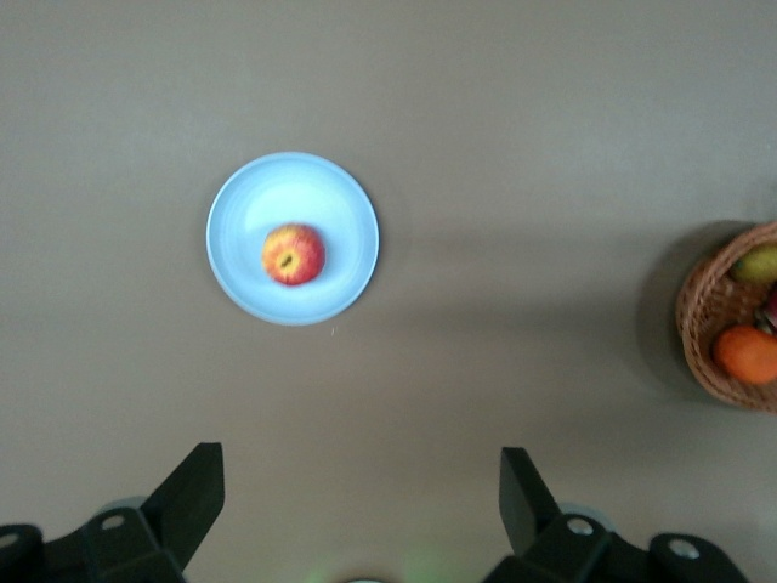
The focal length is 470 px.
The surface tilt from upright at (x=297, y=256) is 87°.
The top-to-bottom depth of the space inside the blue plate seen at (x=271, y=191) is 1.5cm.
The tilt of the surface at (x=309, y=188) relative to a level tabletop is 7°.
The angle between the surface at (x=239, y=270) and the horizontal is 15°.
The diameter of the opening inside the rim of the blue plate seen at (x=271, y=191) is 18.9cm.
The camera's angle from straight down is 13°.
